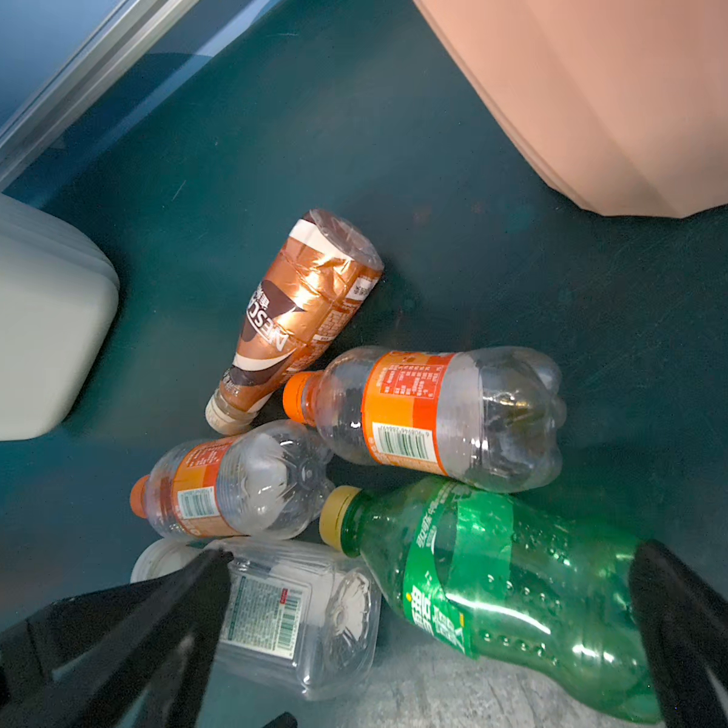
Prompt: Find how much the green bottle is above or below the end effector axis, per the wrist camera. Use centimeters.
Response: 5.7 down

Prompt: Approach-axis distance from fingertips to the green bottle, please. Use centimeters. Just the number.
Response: 3.7

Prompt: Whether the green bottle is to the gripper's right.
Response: Yep

